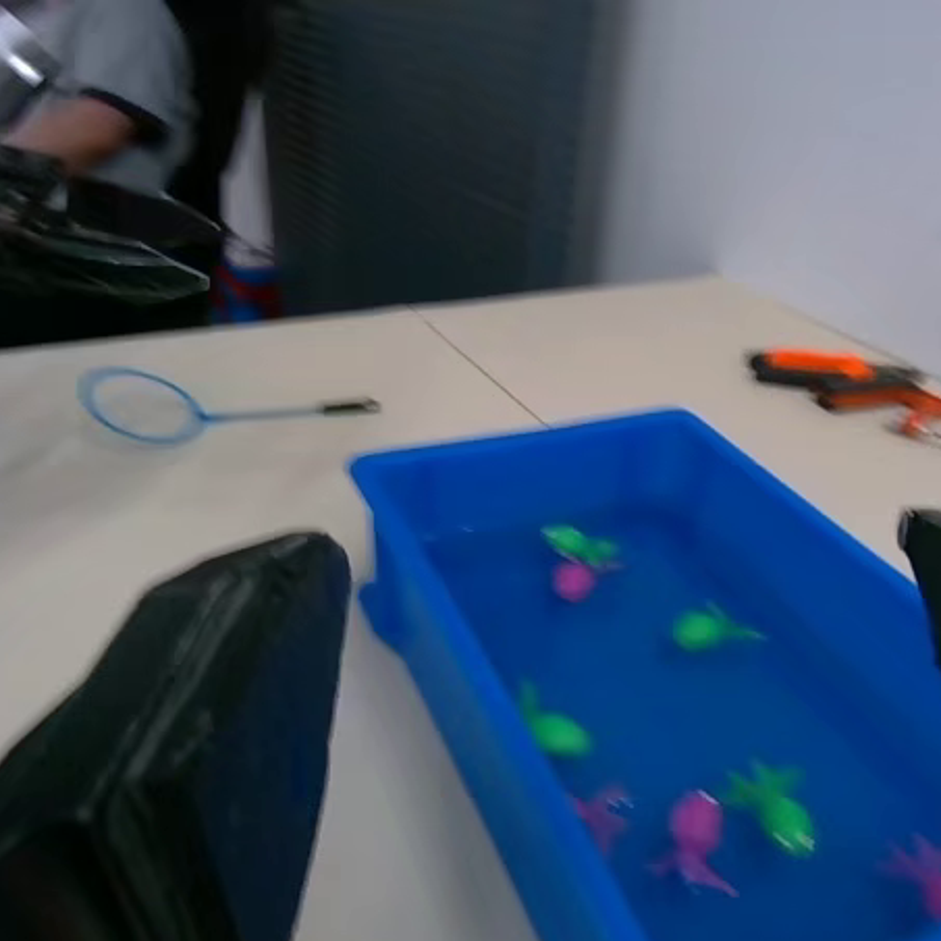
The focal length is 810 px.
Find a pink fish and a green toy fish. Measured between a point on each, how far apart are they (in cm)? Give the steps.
Pink fish: at (694, 815), depth ≈ 29.7 cm
Green toy fish: at (784, 819), depth ≈ 29.8 cm
Gap across the image ≈ 3.3 cm
Depth gap = 29.8 − 29.7 = 0.1 cm
Distance = √(gap across the image² + depth gap²) = √(3.3² + 0.1²) = 3.3 cm
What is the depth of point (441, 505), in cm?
40.4
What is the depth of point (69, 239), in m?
0.376
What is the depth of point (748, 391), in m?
0.706
